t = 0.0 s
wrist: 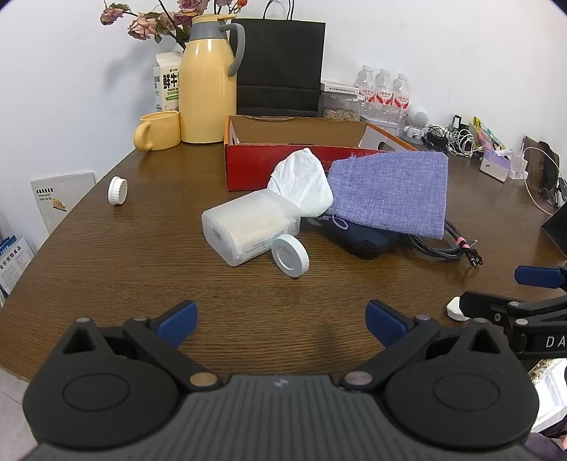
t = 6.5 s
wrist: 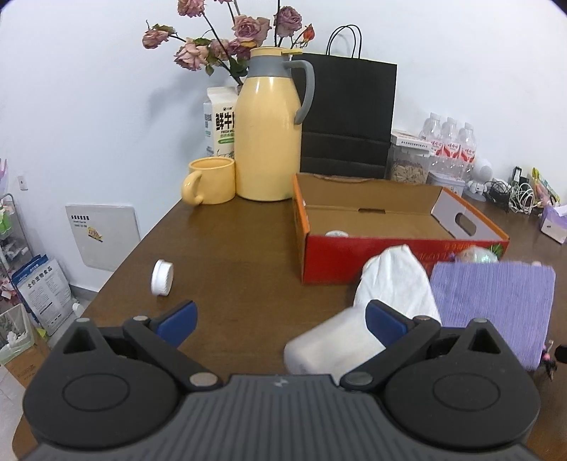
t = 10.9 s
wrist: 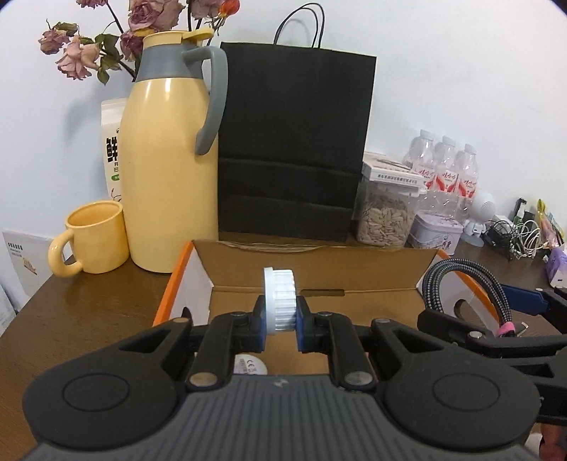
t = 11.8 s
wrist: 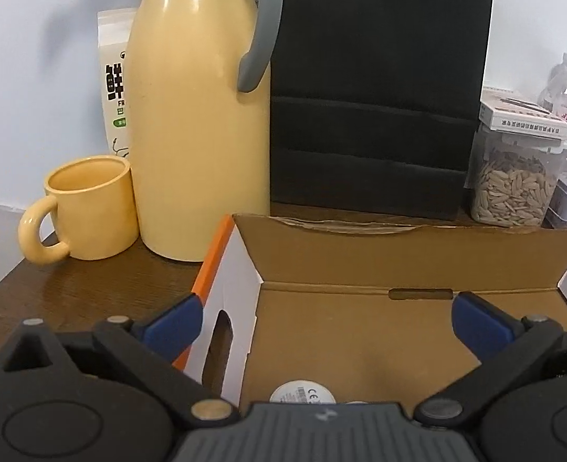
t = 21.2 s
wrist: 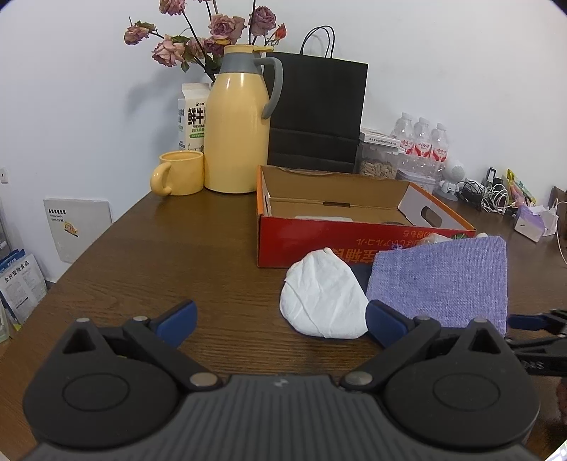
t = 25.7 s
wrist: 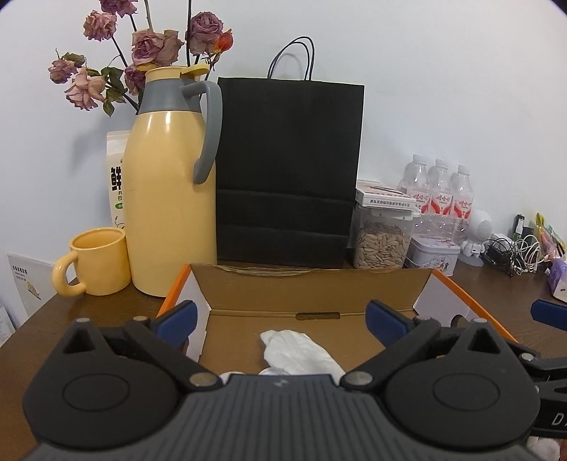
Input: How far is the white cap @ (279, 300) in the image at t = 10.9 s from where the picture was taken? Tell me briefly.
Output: It's about 127mm away.
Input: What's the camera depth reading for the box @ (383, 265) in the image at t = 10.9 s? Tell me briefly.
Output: About 324mm from the camera.
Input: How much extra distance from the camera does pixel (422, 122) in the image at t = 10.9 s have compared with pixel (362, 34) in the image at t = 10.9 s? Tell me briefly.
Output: 80mm, approximately.
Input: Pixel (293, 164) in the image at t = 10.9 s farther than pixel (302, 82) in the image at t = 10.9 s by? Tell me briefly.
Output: Approximately 59mm.
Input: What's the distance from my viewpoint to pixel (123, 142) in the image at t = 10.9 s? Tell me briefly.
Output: Its depth is about 266mm.
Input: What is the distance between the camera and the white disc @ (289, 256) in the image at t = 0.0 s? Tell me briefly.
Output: The depth is 233mm.
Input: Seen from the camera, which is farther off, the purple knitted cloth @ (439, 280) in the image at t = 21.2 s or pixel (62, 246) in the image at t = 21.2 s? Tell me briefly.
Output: Pixel (62, 246) in the image at t = 21.2 s is deeper.
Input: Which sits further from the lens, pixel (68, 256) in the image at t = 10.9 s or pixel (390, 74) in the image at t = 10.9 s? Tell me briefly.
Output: Pixel (390, 74) in the image at t = 10.9 s is further away.
